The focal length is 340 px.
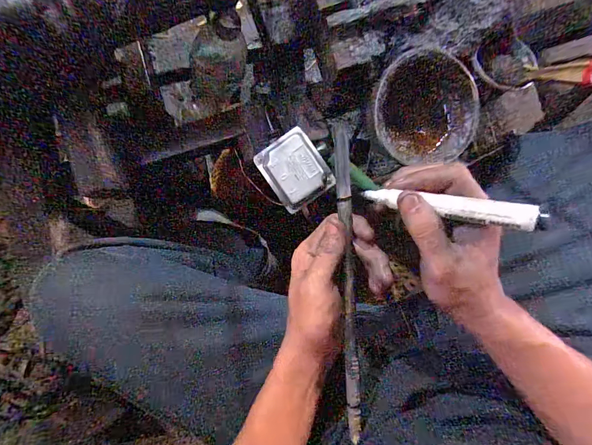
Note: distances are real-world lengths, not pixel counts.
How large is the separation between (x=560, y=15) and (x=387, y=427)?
0.57 m

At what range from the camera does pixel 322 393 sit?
315 mm

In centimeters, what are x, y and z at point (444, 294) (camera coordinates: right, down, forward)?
(11.0, 5.3, 25.0)

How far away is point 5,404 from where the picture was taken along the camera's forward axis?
1002 mm

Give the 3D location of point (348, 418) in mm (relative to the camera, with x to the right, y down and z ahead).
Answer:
(48, 180, 311)

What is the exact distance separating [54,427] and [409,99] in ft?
4.14

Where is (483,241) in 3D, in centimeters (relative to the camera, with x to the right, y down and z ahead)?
(13.7, 1.4, 24.7)

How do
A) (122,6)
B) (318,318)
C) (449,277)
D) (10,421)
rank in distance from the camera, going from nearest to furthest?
(449,277) < (318,318) < (122,6) < (10,421)

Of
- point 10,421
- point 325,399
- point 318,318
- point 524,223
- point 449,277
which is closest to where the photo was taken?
point 524,223

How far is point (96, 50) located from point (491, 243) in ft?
1.68

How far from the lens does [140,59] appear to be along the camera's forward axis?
0.48 meters

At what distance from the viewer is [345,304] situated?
0.30 meters

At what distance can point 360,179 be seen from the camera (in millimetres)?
427

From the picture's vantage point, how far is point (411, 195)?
0.804 ft

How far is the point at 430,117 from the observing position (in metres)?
0.41

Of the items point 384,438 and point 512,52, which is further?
point 512,52

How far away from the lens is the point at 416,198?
0.800 feet

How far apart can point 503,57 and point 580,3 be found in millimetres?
160

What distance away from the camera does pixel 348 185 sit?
0.43 metres

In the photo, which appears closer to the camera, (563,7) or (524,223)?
(524,223)

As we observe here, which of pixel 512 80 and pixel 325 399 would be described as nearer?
pixel 325 399

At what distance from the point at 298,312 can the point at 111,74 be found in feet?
1.40

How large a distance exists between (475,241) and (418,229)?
43 mm
